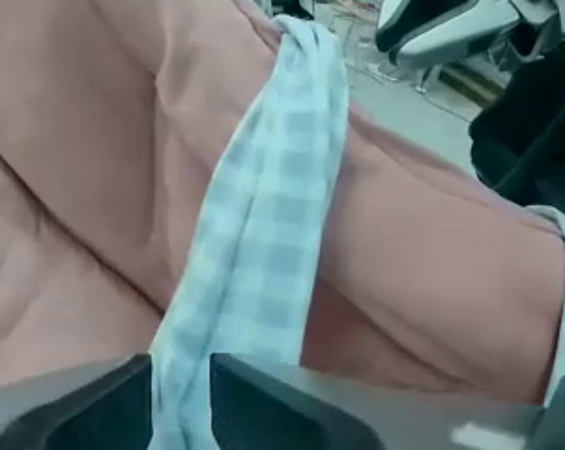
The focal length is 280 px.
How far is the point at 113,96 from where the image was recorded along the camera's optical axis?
0.127m

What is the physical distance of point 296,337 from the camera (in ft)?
0.397

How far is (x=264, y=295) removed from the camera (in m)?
0.113

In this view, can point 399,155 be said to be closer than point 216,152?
No

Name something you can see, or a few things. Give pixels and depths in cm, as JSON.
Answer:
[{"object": "checked cloth", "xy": [264, 198], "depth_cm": 11.8}]

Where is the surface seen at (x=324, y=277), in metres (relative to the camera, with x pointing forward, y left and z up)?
(0.155, -0.022, -0.027)

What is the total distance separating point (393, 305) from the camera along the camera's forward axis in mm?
158

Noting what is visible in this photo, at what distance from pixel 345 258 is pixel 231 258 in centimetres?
6.5

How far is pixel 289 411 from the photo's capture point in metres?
0.073

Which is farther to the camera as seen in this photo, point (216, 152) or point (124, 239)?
point (124, 239)

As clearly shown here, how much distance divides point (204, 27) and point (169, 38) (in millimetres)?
21

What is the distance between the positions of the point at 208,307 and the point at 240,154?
2.68 inches

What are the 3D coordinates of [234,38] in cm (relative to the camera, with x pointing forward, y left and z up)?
(13.9, 2.0, 10.4)

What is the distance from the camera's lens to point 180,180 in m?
0.158

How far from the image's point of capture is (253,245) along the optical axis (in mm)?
116

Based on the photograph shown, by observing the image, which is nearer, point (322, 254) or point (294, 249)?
point (294, 249)

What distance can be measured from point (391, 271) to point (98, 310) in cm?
18.9

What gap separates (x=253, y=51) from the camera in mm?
144
